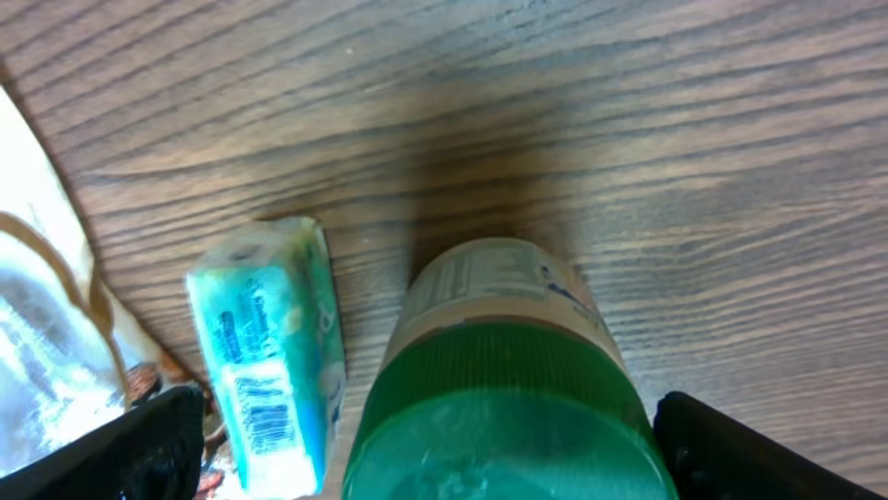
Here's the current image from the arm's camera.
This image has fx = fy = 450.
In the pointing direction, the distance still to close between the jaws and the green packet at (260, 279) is 1.1in.
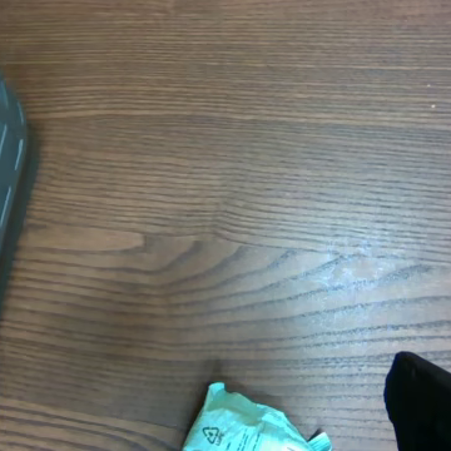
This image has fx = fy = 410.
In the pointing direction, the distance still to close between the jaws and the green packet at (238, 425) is 3.5in.
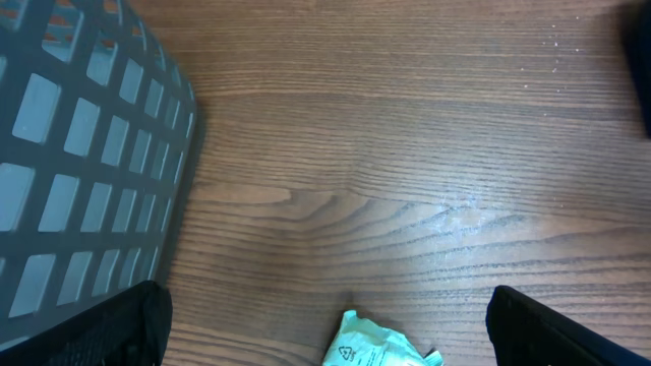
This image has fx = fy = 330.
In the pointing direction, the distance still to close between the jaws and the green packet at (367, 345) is 3.5in.
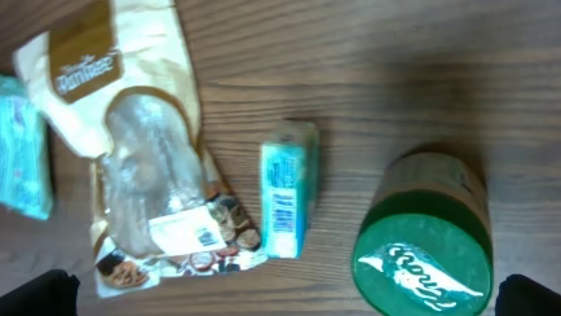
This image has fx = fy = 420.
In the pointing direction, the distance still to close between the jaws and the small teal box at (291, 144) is 5.8in.
